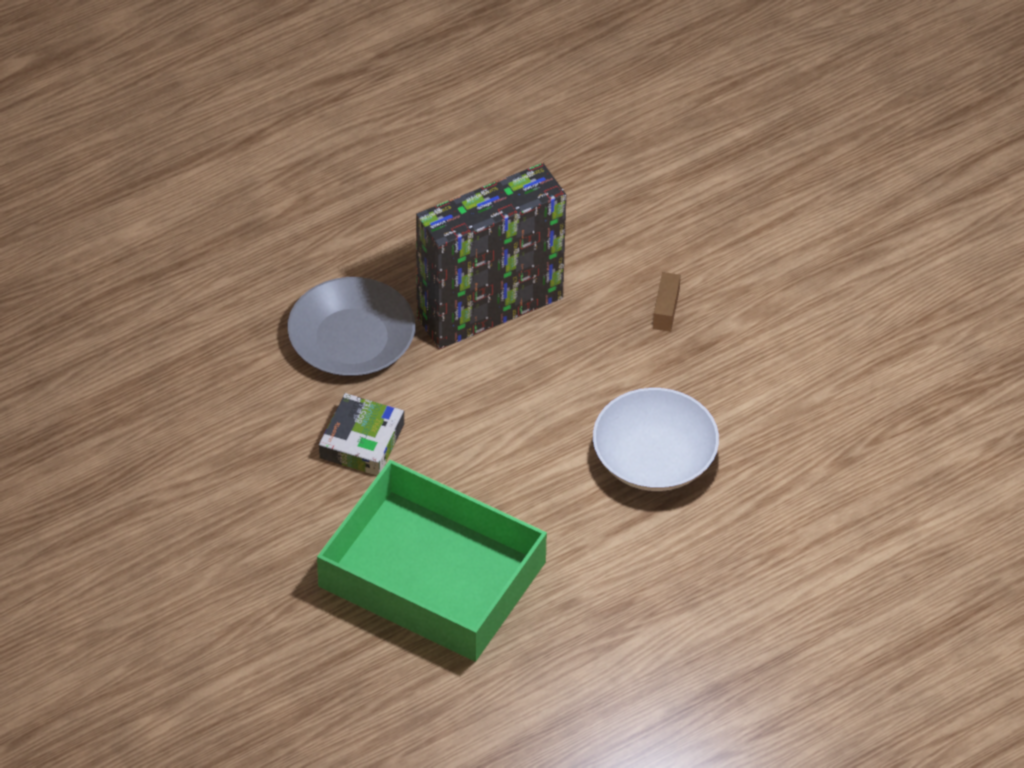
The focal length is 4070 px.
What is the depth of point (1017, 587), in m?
4.81
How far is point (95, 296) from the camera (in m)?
5.07
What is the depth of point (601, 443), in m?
4.90
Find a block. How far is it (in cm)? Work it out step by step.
Pixel: (666, 301)
Edge pixels: (661, 329), (672, 273)
Apparent size = √((672 - 661)² + (329 - 273)²) = 57 px
Actual size ≈ 7.5 cm
Depth = focal length · actual size / apparent size = 4070 · 7.5 / 57 = 535.5 cm
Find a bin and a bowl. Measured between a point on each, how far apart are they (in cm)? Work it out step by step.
Bin: pixel (432, 560), depth ≈ 481.8 cm
Bowl: pixel (655, 438), depth ≈ 493.5 cm
Gap in the image plane ≈ 30.4 cm
Depth gap = 493.5 - 481.8 = 11.7 cm
Distance = √(gap in the image plane² + depth gap²) = √(30.4² + 11.7²) = 32.6 cm
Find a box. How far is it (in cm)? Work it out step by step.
Pixel: (361, 434)
Edge pixels: (329, 424), (394, 444)
Apparent size = √((394 - 329)² + (444 - 424)²) = 68 px
Actual size ≈ 8.3 cm
Depth = focal length · actual size / apparent size = 4070 · 8.3 / 68 = 496.8 cm
